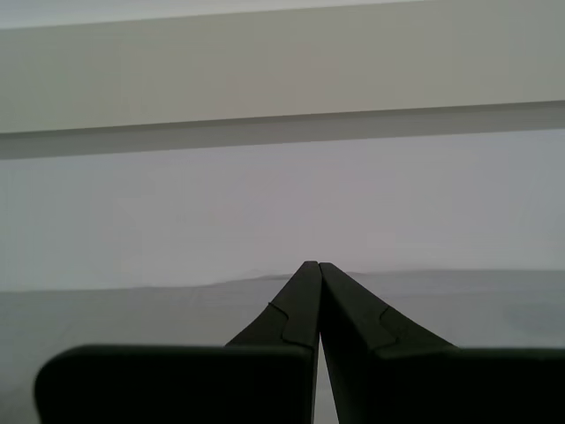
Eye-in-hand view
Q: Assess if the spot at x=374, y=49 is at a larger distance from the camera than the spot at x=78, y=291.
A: no
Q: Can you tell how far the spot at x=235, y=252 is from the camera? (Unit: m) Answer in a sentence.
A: As far as I can tell, the spot at x=235, y=252 is 0.542 metres from the camera.
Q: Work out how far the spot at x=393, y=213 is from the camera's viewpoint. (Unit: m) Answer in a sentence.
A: The image puts the spot at x=393, y=213 at a depth of 0.508 metres.
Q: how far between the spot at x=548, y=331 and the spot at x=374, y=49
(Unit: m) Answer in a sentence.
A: Measured in 3D, the distance from the spot at x=548, y=331 to the spot at x=374, y=49 is 0.421 metres.
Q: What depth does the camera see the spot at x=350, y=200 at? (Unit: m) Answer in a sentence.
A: As far as I can tell, the spot at x=350, y=200 is 0.502 metres from the camera.
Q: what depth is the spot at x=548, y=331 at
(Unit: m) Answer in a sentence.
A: The depth of the spot at x=548, y=331 is 0.441 metres.
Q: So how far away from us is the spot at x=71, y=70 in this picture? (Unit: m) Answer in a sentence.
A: The distance from the camera to the spot at x=71, y=70 is 0.401 metres.
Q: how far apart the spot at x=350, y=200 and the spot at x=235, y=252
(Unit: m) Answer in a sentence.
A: The distance of the spot at x=350, y=200 from the spot at x=235, y=252 is about 0.196 metres.
